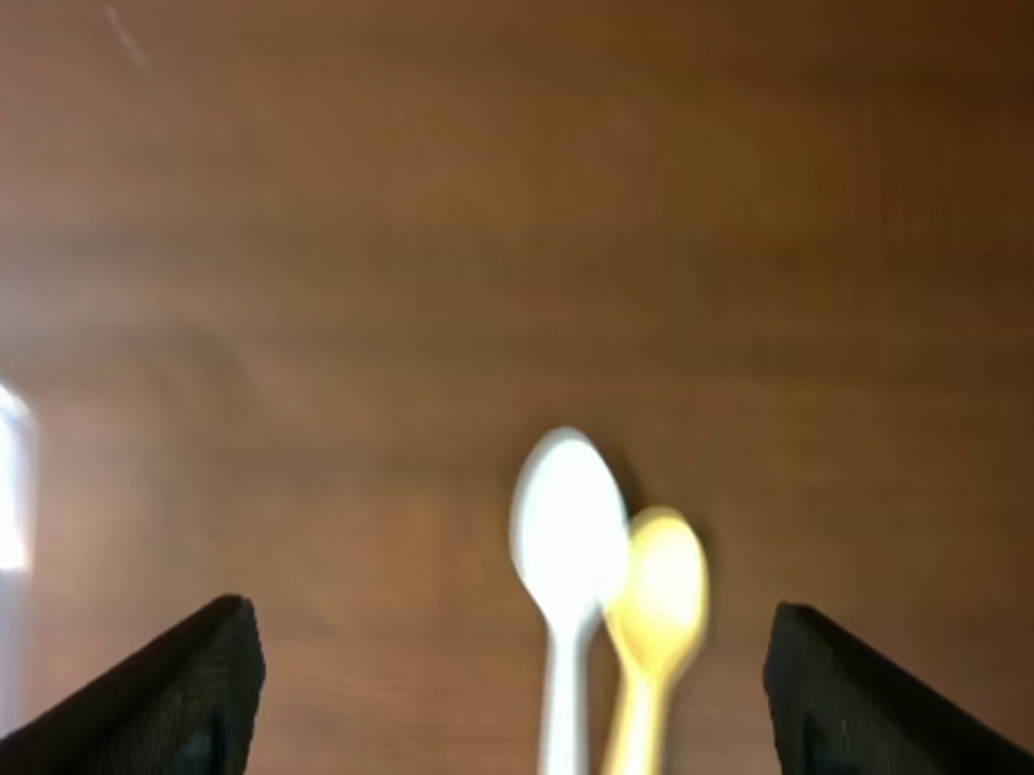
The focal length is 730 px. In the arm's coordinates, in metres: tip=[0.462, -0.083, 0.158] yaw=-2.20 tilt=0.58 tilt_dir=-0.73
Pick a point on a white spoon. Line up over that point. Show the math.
White spoon: pixel (571, 526)
Where the gripper would land: (481, 532)
Offset right in the picture ≈ 0.031 m
Offset up in the picture ≈ 0.003 m
Picture right, in the arm's axes = (cos(yaw), sin(yaw)) = (cos(-2.20), sin(-2.20)) = (-0.589, -0.808)
Picture up, in the arm's axes = (-sin(yaw), cos(yaw)) = (0.808, -0.589)
Move = offset right * picture right + offset up * picture up = 0.031 * (-0.589, -0.808) + 0.003 * (0.808, -0.589) = (-0.016, -0.027) m
Goal = tip + move = (0.462, -0.083) + (-0.016, -0.027) = (0.446, -0.110) m
Length of the move = sqrt((-0.016)^2 + (-0.027)^2) = 0.031 m
Lined up before the move (within 0.02 m)? 0.031 >= 0.02, so no
